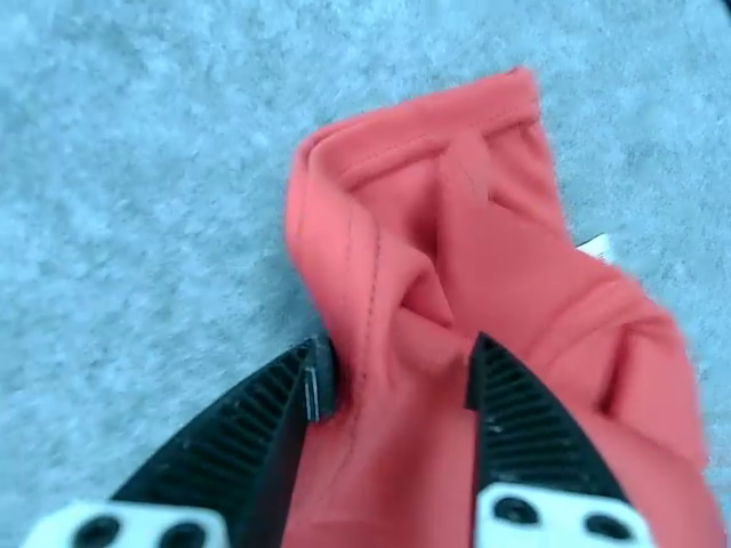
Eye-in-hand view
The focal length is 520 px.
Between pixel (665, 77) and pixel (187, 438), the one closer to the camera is pixel (187, 438).
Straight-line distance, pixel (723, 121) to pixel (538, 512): 19.6 centimeters.
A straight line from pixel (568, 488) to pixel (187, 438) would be 6.5 centimeters long.
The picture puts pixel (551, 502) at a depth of 7.5 centimeters.
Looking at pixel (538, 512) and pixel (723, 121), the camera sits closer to pixel (538, 512).
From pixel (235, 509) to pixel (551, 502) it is 4.7 centimeters.
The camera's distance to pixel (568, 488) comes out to 8.2 centimeters.
